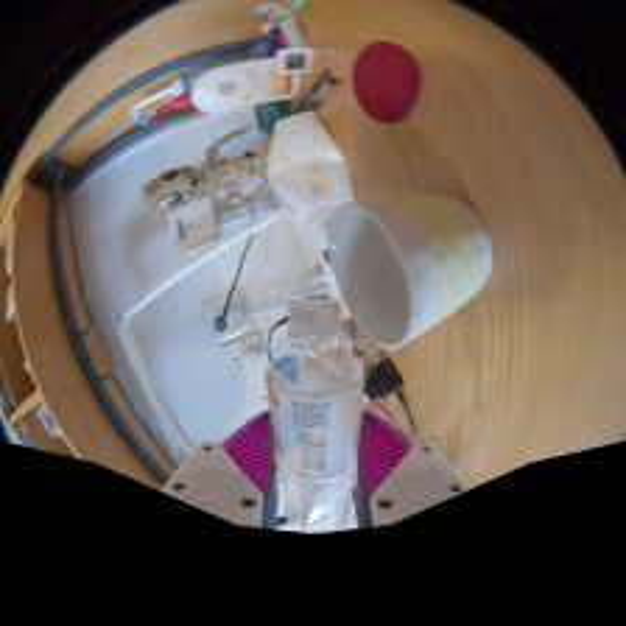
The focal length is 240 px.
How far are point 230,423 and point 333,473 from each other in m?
0.461

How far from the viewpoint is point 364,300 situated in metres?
0.174

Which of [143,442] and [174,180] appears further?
[143,442]

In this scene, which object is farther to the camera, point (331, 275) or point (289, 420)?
point (331, 275)

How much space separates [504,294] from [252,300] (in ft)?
1.360

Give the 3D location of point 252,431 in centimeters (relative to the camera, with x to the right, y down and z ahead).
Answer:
(-3.1, 6.0, 10.9)

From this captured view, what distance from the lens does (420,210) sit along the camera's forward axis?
109 millimetres

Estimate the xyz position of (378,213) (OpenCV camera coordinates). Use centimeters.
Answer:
(2.9, -4.5, 10.3)

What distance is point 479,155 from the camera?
95 millimetres

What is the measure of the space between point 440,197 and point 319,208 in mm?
142

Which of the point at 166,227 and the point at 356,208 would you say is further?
the point at 166,227

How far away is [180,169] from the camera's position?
25.4cm

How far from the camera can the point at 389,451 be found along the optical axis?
9.1 centimetres

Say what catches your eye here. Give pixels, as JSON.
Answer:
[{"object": "round wooden worktop", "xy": [518, 169]}, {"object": "white tray", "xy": [141, 294]}]

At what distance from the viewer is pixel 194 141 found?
36.8 cm

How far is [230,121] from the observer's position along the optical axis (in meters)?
0.380

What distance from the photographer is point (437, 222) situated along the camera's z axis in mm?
108

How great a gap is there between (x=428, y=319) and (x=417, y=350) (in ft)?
0.533
